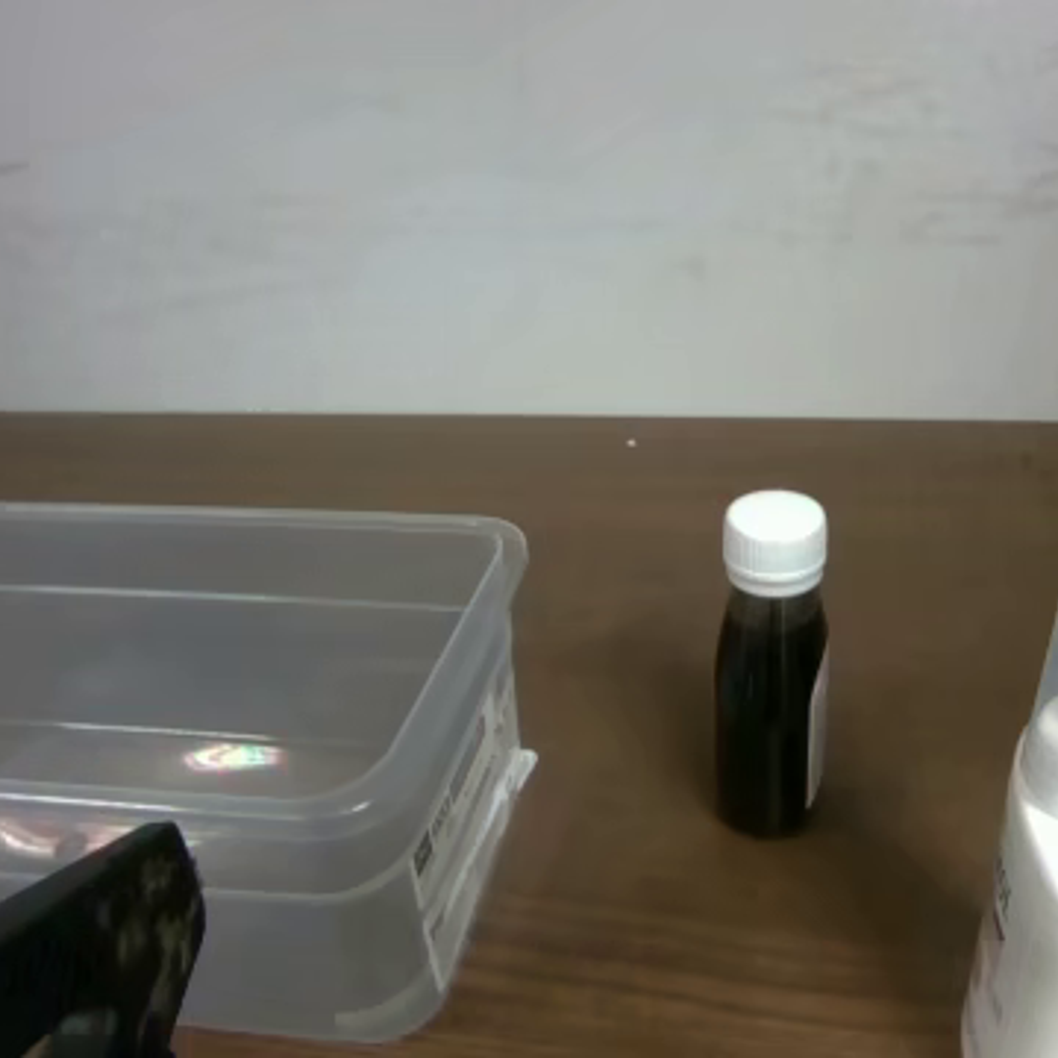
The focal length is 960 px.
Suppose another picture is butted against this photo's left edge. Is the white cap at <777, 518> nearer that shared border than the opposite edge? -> no
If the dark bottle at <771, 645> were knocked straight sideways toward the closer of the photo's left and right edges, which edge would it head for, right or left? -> right
